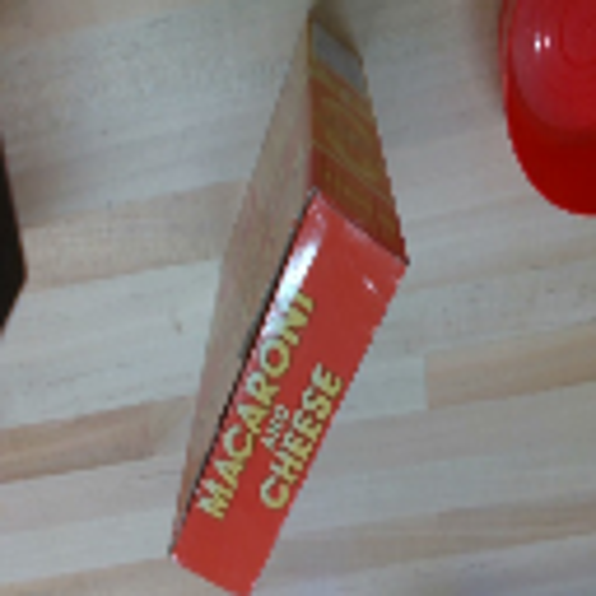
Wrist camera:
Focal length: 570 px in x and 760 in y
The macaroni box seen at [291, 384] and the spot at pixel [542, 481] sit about 281 mm from each other.
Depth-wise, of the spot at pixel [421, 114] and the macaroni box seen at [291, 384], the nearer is the macaroni box seen at [291, 384].
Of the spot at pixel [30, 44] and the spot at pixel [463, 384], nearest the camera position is the spot at pixel [30, 44].
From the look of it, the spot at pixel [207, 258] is 343 mm from the camera.
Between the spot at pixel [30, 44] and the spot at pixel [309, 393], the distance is 225 mm.
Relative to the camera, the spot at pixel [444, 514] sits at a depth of 402 mm.
